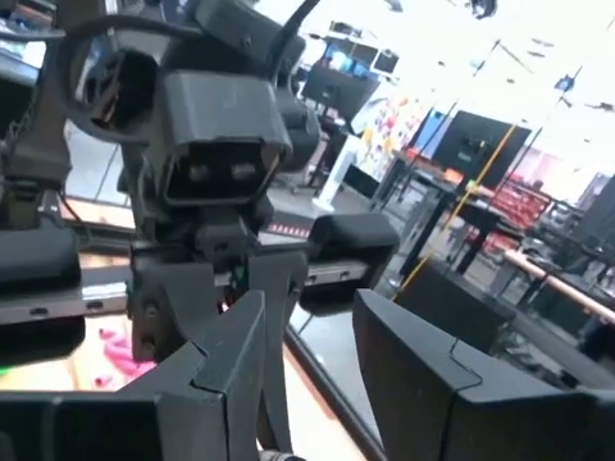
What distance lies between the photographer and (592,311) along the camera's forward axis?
2.51m

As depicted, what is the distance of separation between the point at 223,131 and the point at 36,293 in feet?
0.31

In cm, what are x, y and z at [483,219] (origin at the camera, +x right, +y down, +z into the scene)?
(115.2, -7.2, 282.1)

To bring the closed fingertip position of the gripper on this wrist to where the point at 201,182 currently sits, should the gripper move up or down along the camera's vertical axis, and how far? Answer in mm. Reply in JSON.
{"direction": "up", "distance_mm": 40}

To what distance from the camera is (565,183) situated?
334.0 centimetres

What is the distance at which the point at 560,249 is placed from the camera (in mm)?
2876

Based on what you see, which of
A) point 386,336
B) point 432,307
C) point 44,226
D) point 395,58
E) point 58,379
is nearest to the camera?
point 386,336

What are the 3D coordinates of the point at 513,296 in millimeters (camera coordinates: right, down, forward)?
(1305, 421, 2740)

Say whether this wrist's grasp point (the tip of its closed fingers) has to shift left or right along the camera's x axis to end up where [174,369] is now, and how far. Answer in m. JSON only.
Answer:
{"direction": "left", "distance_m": 0.023}

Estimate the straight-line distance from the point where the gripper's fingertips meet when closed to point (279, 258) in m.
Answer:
0.07

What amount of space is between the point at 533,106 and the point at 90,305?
449.9cm

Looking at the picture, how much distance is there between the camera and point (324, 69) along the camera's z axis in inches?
187.96

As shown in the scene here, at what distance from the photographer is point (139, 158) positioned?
8.71 inches

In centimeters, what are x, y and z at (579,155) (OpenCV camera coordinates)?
(225.7, -62.4, 361.7)

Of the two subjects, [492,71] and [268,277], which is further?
[492,71]

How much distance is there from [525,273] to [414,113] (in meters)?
2.35

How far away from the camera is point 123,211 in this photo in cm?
77.1

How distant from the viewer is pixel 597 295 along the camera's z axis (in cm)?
260.0

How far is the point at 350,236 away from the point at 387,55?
4.77 meters

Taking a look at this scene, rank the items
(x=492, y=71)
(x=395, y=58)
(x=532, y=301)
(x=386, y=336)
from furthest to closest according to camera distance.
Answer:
(x=395, y=58) > (x=492, y=71) > (x=532, y=301) > (x=386, y=336)

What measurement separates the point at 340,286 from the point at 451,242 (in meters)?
3.28

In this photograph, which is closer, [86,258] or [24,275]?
[24,275]

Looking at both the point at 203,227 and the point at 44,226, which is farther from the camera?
the point at 44,226

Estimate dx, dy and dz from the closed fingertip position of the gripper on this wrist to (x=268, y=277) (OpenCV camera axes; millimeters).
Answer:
(-19, 0, 67)

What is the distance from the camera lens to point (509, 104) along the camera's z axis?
13.270ft

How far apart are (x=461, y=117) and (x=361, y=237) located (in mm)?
3166

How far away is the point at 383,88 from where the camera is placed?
14.930ft
